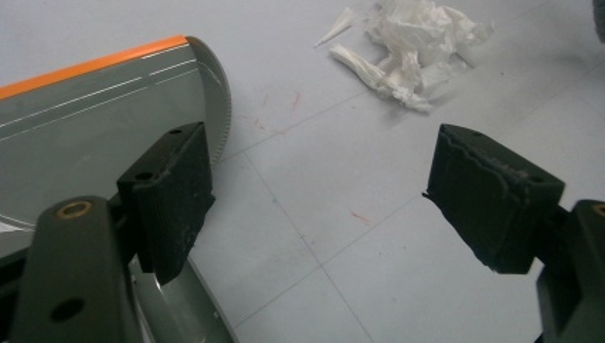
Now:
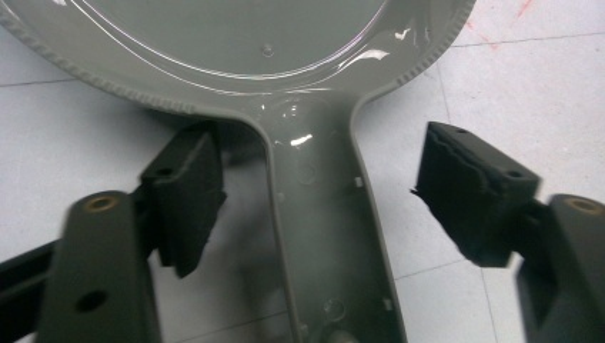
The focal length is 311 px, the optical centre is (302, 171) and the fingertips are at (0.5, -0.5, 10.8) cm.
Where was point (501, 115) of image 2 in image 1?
[303, 170]
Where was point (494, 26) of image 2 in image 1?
[279, 122]
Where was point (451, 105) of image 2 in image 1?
[266, 178]
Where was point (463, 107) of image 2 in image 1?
[275, 176]
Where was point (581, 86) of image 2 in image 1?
[351, 132]
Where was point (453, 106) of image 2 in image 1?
[267, 178]
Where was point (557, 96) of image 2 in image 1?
[337, 144]
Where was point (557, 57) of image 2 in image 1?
[328, 122]
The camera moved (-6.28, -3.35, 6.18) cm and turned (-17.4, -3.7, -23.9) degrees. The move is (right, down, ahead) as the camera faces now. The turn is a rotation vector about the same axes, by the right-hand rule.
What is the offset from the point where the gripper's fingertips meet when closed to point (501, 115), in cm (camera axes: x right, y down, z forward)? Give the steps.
Match in image 1: (303, 170)
Lens distortion: small
Corrected for the turn = (303, 170) rotated by (17.4, 3.7, 23.9) degrees = (344, 80)
Shift in x = 344 − 501 = -157 px
Pixels from centre = 344 − 302 = 42 px
Depth = (focal length × move right − pixels from centre × move ahead) / shift = (311 × (-6.28) − 42 × 6.18) / (-157) = (-1953.08 − 259.56) / (-157) = -2212.64 / (-157) = 14.1 cm
Right of the camera = (x − centre x) × depth / focal length = (501 − 302) × 14.1 / 311 = 9.0 cm
Down from the camera = (y − centre y) × depth / focal length = (115 − 171) × 14.1 / 311 = -2.5 cm
From the fingertips = (right, down, depth) − fingertips = (9.0, -2.5, 14.1) − (0.5, -0.5, 10.8) = (8.5, -2.0, 3.3) cm
Between the fingers? no
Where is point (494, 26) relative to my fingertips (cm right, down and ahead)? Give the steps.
Match in image 1: (279, 122)
Lens distortion: small
Corrected for the turn = (279, 122) rotated by (17.4, 3.7, 23.9) degrees = (342, 18)
Shift in x = 342 − 494 = -152 px
Pixels from centre = 342 − 302 = 40 px
Depth = (focal length × move right − pixels from centre × move ahead) / shift = (311 × (-6.28) − 40 × 6.18) / (-152) = (-1953.08 − 247.2) / (-152) = -2200.28 / (-152) = 14.5 cm
Right of the camera ≈ 9.1 cm
Down from the camera ≈ -6.9 cm
From the fingertips = (right, down, depth) − fingertips = (9.1, -6.9, 14.5) − (0.5, -0.5, 10.8) = (8.6, -6.4, 3.7) cm
Between the fingers? no
